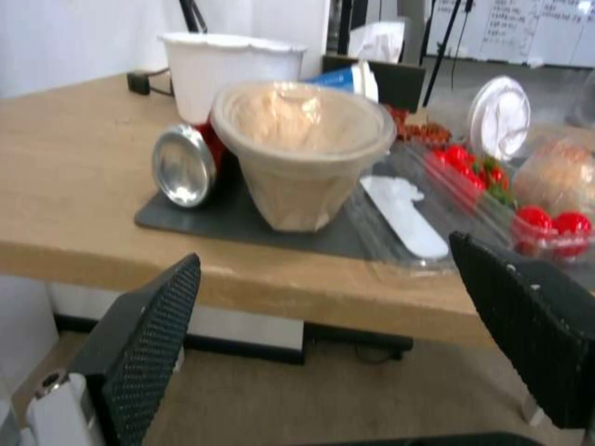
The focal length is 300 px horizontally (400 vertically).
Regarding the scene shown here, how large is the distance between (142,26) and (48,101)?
0.360 metres

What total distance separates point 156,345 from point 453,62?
3.032m

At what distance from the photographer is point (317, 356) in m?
1.126

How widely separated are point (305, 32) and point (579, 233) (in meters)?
0.613

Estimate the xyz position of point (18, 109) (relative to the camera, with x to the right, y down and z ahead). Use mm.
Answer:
(-401, -128, 426)

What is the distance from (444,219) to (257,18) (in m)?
0.618

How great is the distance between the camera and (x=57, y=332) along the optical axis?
3.555 ft

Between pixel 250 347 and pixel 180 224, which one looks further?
pixel 250 347

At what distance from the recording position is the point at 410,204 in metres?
0.280

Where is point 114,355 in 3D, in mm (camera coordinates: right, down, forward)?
(-41, 21, 68)

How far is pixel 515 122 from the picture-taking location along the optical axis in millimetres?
385

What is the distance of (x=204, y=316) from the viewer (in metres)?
1.048

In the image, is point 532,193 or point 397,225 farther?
point 532,193

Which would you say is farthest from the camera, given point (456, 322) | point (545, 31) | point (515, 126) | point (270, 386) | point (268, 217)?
point (545, 31)

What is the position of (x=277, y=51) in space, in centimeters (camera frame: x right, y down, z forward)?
(-2.6, -17.3, 39.1)

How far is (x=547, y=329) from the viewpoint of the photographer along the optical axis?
0.238ft

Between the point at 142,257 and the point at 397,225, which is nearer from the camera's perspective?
the point at 142,257

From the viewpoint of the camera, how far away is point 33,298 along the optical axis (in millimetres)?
962

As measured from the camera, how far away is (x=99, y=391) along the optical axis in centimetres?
6.3

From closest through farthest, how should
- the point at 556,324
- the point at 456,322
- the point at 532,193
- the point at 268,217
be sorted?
1. the point at 556,324
2. the point at 456,322
3. the point at 268,217
4. the point at 532,193

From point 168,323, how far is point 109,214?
7.16 inches

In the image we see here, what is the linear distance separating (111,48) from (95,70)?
2.69 inches

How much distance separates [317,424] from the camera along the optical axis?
36.77 inches
